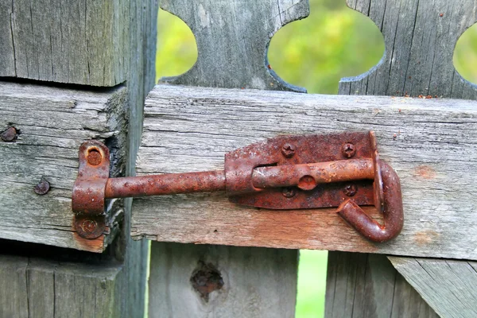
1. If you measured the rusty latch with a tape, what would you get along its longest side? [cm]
approx. 19.5 cm
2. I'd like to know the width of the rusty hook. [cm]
approx. 3.6 cm
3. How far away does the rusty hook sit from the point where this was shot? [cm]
approx. 51.2 cm
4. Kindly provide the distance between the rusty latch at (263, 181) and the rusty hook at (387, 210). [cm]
approx. 7.7 cm
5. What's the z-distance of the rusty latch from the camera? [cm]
approx. 50.8 cm
